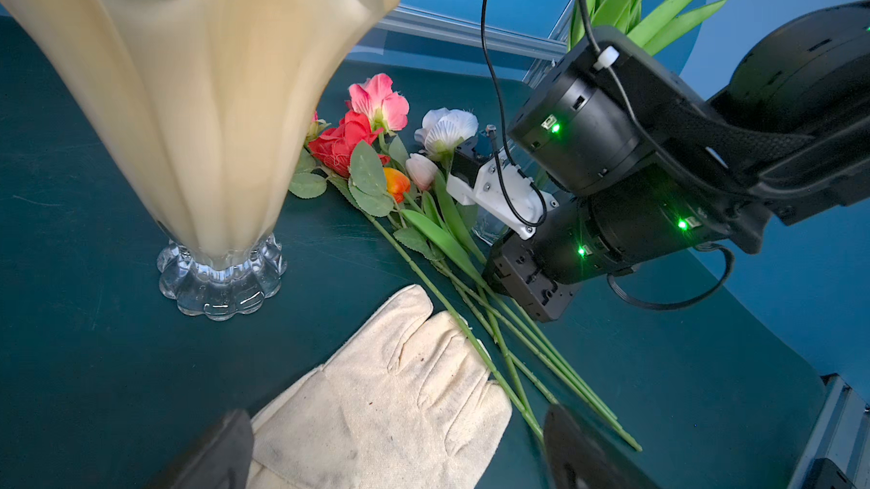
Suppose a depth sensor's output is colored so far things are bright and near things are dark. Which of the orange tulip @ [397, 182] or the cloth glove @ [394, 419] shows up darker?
The cloth glove
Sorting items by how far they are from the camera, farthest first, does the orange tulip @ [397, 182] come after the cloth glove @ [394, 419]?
No
